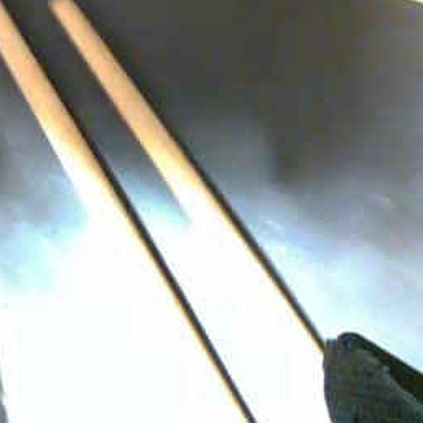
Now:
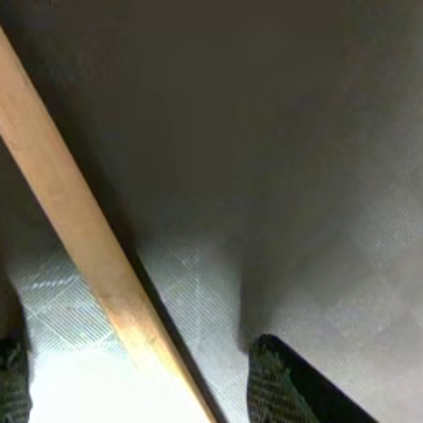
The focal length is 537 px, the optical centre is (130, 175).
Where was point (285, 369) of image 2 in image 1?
on the gripper
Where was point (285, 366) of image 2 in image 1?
on the gripper
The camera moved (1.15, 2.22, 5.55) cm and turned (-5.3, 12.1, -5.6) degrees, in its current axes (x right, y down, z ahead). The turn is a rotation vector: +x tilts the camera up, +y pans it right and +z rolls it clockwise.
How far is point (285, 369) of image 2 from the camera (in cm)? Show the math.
Same point in image 1: it moves with the camera, so can't triangulate
Depth ≈ 7.7 cm
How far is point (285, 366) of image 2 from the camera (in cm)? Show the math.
Same point in image 1: it moves with the camera, so can't triangulate
Depth ≈ 7.8 cm
